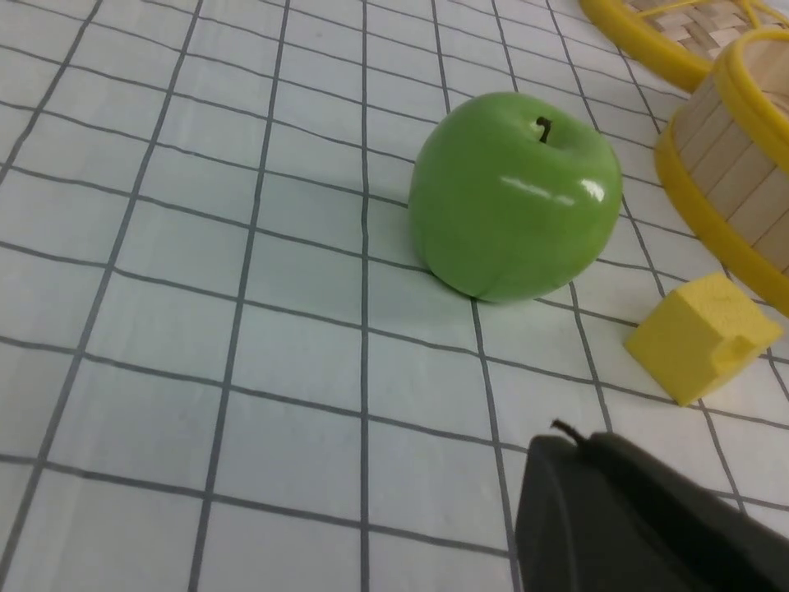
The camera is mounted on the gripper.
Query: In image terms, which way, right or left, should the gripper shift to go from the green apple over to the yellow cube at (x=704, y=334)?
Result: right
Query: Splitting the picture with one vertical line so the green apple and the yellow cube at (x=704, y=334) land on different sides, which side gets the green apple: left or right?
Result: left
Query: Which side of the basket at (x=733, y=141) would you tap to send it toward the middle of the picture, left or right?
Result: right
Query: If you had to point to where the basket at (x=733, y=141) isn't, would you point right or left of centre?
Result: left
